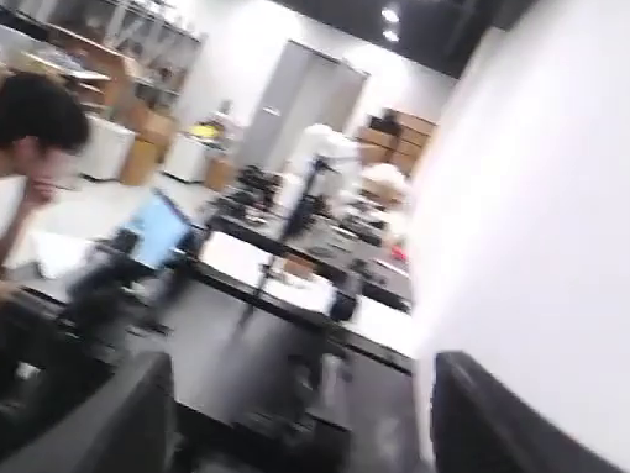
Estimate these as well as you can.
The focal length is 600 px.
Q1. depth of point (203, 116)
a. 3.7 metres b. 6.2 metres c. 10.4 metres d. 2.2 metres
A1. b. 6.2 metres

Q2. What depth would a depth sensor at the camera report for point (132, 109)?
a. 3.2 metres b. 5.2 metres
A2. b. 5.2 metres

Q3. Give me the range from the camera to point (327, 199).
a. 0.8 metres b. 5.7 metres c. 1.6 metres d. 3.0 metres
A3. d. 3.0 metres

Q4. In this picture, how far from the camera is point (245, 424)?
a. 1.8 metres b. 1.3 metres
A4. b. 1.3 metres

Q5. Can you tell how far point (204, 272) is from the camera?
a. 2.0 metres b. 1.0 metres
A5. a. 2.0 metres

